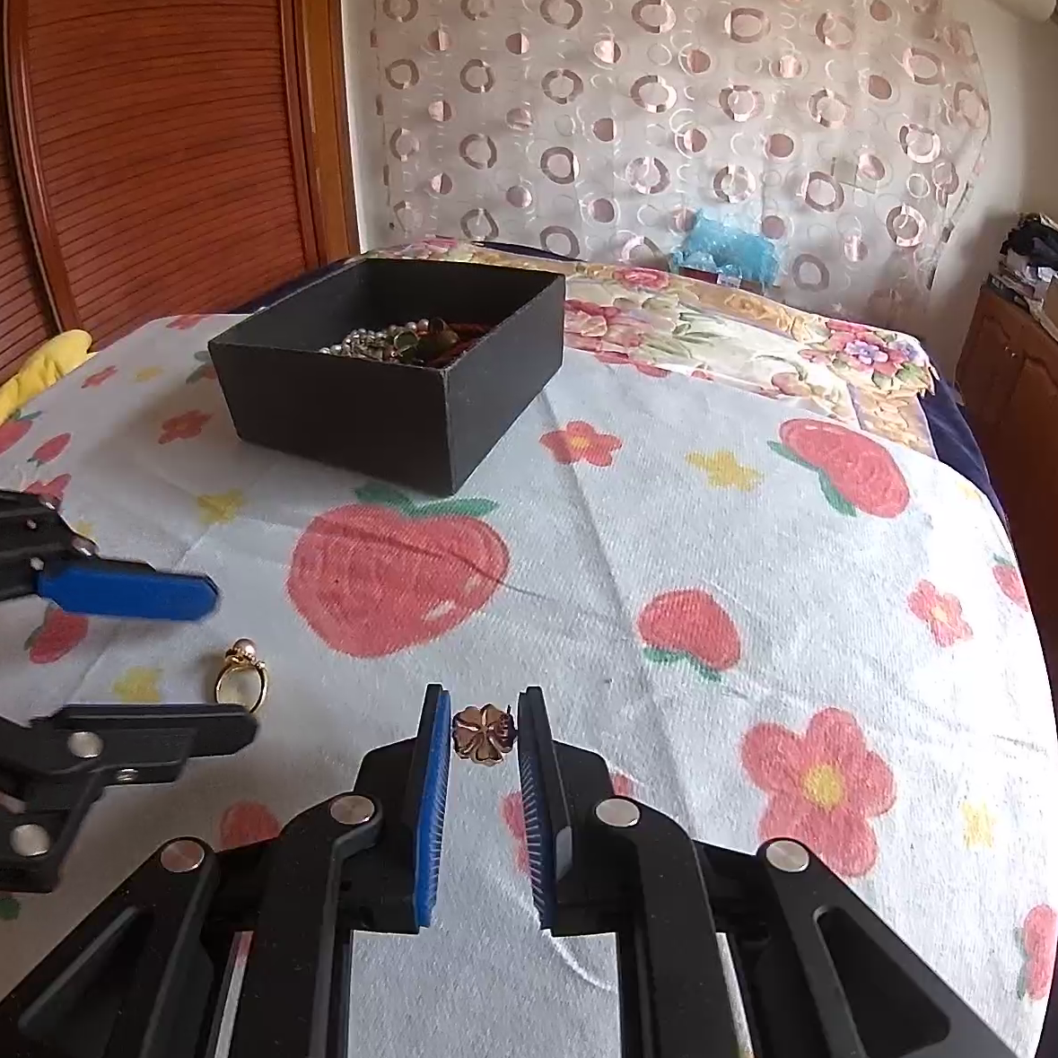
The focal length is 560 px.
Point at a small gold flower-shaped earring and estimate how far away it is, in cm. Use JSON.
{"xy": [485, 733], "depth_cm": 12.0}
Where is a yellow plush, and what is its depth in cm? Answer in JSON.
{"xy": [30, 381], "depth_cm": 48.8}
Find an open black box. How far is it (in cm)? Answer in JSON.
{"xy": [397, 395], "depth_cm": 19.0}
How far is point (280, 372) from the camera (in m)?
0.207
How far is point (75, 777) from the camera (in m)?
0.088
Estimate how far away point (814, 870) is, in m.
0.061
